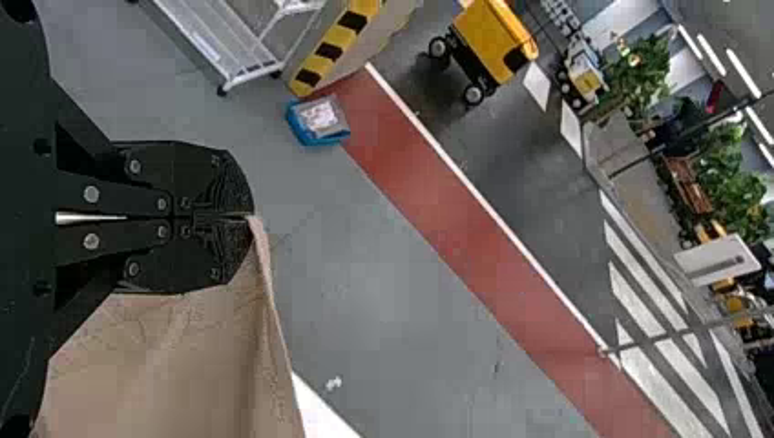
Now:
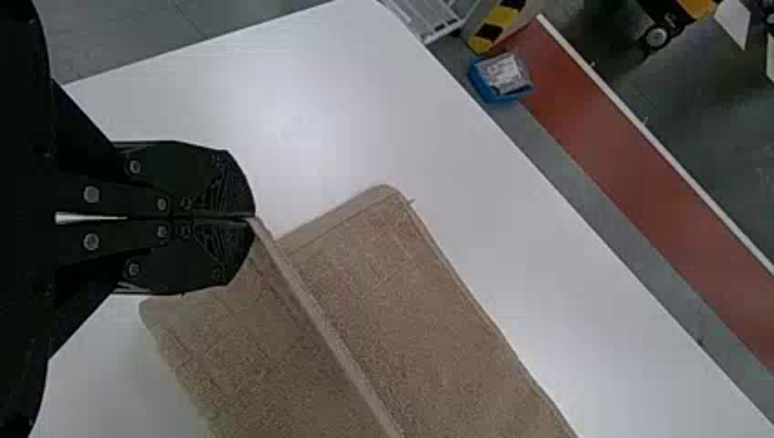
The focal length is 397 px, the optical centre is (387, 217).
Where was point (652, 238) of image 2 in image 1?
[460, 273]
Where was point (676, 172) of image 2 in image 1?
[486, 212]
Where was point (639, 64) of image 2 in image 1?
[460, 118]
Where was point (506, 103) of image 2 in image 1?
[324, 146]
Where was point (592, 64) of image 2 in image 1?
[417, 114]
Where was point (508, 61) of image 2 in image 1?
[324, 106]
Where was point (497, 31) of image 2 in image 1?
[315, 78]
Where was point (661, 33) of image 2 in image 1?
[476, 92]
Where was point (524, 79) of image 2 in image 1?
[341, 124]
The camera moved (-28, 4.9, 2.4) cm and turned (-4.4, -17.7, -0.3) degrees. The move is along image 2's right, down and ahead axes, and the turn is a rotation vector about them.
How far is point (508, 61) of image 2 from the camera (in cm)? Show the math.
In image 1: (324, 106)
Lens distortion: small
With the camera's turn undone = (324, 106) rotated by (4.4, 17.7, 0.3) degrees = (448, 72)
Disparity in x = 448 - 508 = -60 px
Pixels from centre = 448 - 387 = 61 px
Depth = (focal length * move right - pixels from centre * move ahead) / disparity = (397 * (-28) - 61 * 2.4) / (-60) = (-11116 - 146.4) / (-60) = -11262.4 / (-60) = 187.7 cm
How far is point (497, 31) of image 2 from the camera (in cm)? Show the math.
In image 1: (315, 78)
Lens distortion: small
With the camera's turn undone = (315, 78) rotated by (4.4, 17.7, 0.3) degrees = (439, 44)
Disparity in x = 439 - 497 = -58 px
Pixels from centre = 439 - 387 = 52 px
Depth = (focal length * move right - pixels from centre * move ahead) / disparity = (397 * (-28) - 52 * 2.4) / (-58) = (-11116 - 124.8) / (-58) = -11240.8 / (-58) = 193.8 cm
